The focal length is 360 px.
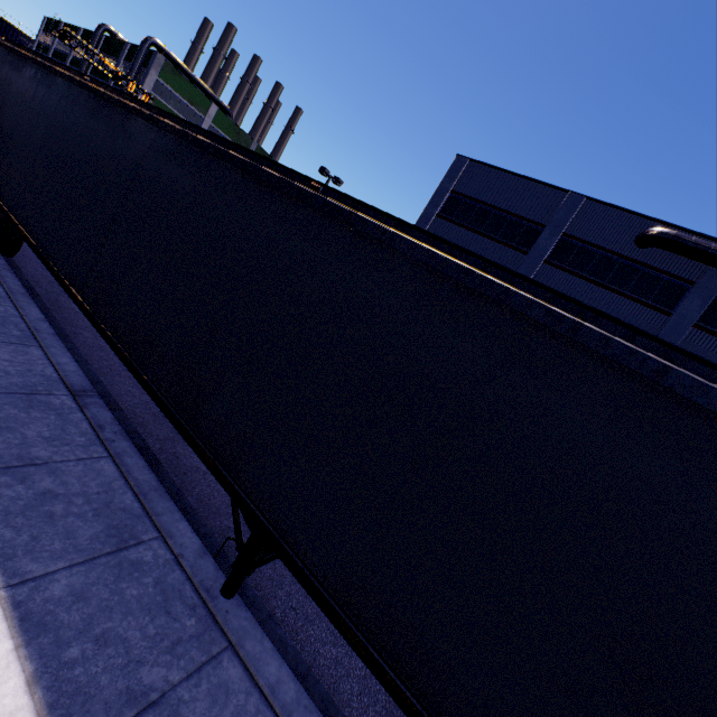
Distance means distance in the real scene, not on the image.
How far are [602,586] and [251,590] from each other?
11.1 feet

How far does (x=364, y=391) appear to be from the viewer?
283 centimetres

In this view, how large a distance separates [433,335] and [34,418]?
4.57 meters

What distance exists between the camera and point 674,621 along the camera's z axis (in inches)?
73.0

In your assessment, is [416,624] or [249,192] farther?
[249,192]

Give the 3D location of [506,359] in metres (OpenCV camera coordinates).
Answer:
(0.99, 0.00, 2.38)

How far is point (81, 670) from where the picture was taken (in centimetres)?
243

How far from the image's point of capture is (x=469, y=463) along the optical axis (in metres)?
2.40

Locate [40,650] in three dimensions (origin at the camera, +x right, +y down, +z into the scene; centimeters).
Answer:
(-213, 196, 241)

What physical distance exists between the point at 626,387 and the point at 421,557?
1.69 meters

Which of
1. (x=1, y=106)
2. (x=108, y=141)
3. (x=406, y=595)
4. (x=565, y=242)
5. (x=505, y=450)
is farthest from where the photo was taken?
(x=565, y=242)

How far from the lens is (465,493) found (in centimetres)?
239

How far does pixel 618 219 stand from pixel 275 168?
77.7 feet

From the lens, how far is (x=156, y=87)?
44.8m

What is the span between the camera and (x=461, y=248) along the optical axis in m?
2.60

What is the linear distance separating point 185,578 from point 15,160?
819cm

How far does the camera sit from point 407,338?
2.72 metres

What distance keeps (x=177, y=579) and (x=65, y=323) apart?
233 inches

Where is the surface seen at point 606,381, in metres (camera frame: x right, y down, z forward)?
(1.46, 0.14, 2.12)

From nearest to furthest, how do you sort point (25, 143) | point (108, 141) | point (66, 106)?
point (108, 141)
point (66, 106)
point (25, 143)

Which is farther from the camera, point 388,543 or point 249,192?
point 249,192

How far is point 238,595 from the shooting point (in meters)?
3.51
